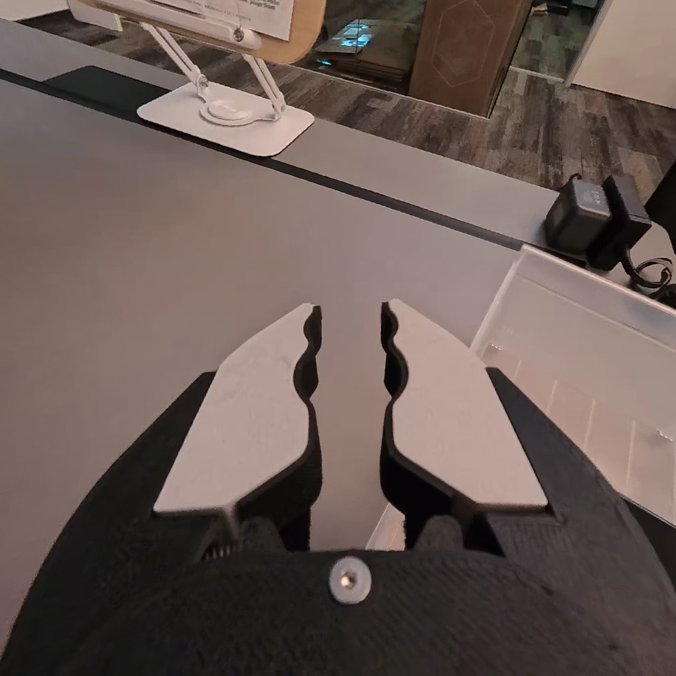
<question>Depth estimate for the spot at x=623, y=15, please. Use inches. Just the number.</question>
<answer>101.8</answer>
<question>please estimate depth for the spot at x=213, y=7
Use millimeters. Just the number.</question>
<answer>379</answer>
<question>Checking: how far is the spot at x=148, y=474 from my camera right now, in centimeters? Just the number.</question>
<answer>7.2</answer>
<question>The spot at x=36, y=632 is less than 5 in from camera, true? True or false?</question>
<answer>True.</answer>
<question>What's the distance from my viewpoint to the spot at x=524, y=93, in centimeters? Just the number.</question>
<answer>276.2</answer>
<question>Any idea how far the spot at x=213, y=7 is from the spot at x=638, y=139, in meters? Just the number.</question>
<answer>3.257</answer>
